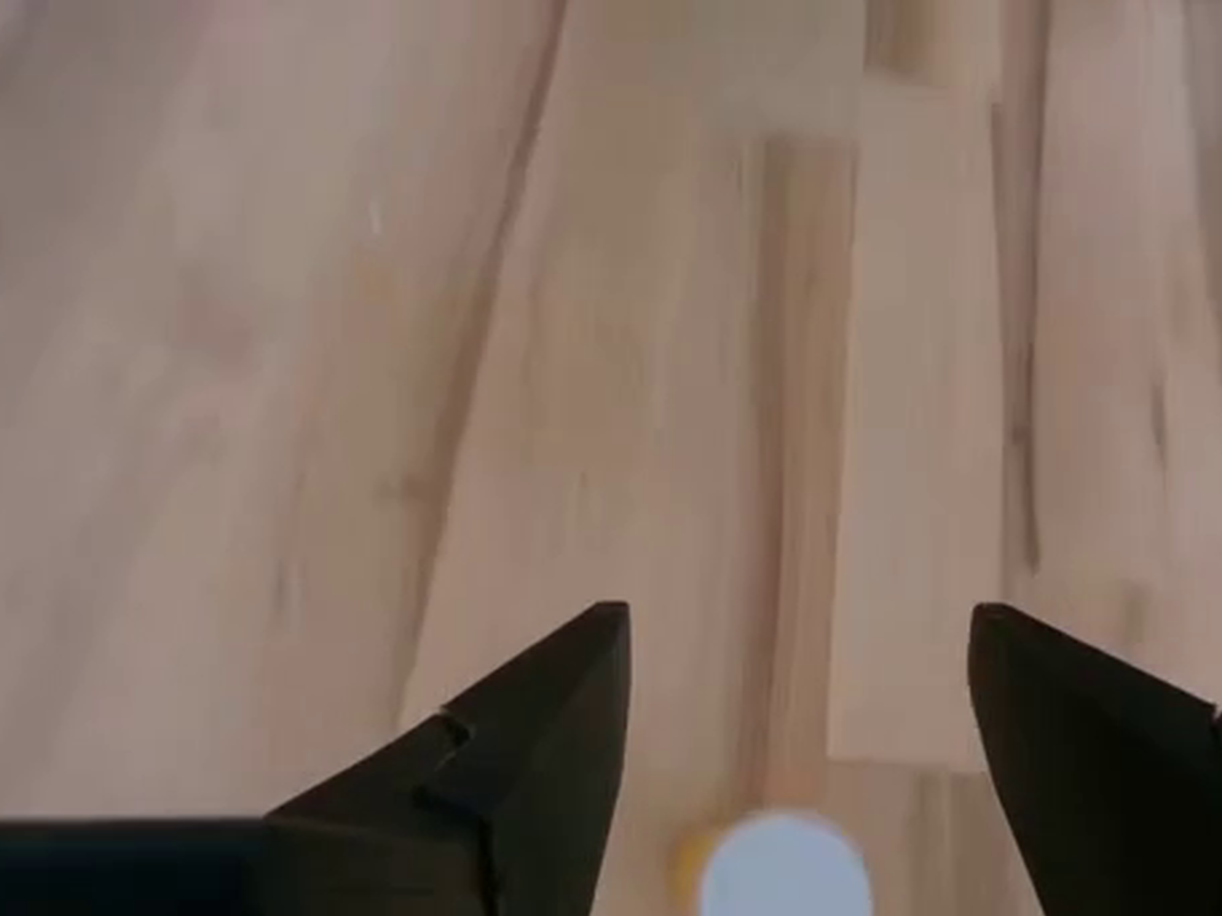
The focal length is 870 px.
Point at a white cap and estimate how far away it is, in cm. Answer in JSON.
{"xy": [783, 885], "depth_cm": 12.7}
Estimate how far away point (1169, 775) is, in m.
0.07
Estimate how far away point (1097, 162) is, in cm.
27.2
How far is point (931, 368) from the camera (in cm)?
23.5
